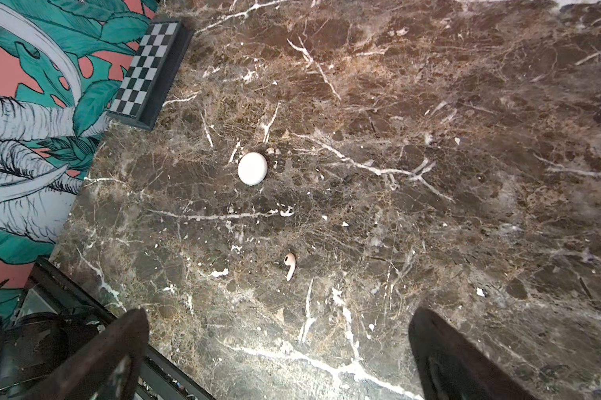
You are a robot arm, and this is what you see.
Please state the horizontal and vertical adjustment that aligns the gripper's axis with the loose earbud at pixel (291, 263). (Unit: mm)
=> right 23 mm, down 175 mm
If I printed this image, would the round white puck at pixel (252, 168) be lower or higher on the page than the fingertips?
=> higher
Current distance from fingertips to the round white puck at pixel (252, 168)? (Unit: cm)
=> 32.6 cm
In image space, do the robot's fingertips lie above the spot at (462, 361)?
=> yes
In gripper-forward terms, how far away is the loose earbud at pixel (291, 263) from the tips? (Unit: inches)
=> 8.0 in
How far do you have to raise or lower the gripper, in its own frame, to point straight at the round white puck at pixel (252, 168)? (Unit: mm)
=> down 94 mm
